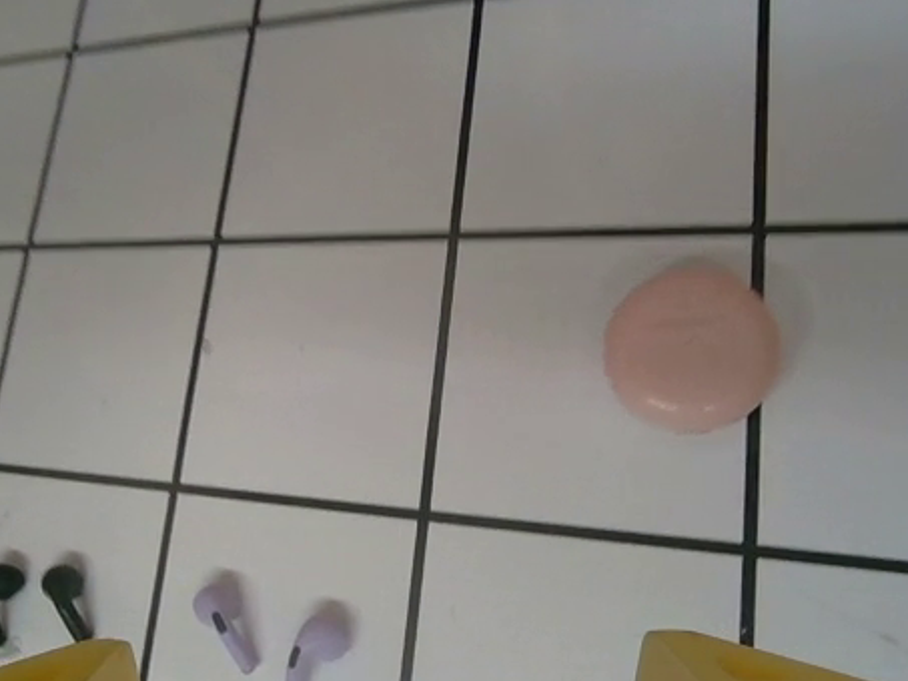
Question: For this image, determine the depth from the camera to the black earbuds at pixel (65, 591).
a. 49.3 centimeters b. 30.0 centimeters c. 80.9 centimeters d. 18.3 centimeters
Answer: b. 30.0 centimeters

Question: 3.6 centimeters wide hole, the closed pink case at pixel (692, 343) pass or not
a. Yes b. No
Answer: b. No

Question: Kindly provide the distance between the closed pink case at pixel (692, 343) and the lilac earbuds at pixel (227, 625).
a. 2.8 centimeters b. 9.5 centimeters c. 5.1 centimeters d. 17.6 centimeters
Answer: d. 17.6 centimeters

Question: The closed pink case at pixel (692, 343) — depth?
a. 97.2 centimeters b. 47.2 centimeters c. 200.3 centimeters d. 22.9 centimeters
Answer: d. 22.9 centimeters

